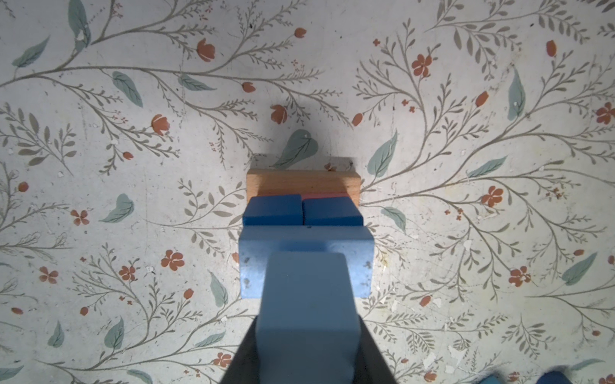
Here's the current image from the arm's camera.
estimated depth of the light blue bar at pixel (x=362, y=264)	11.7 cm
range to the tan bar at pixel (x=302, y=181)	16.6 cm
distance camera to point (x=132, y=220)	18.3 cm
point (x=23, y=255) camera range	18.6 cm
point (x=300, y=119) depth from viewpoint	16.9 cm
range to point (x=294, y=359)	7.7 cm
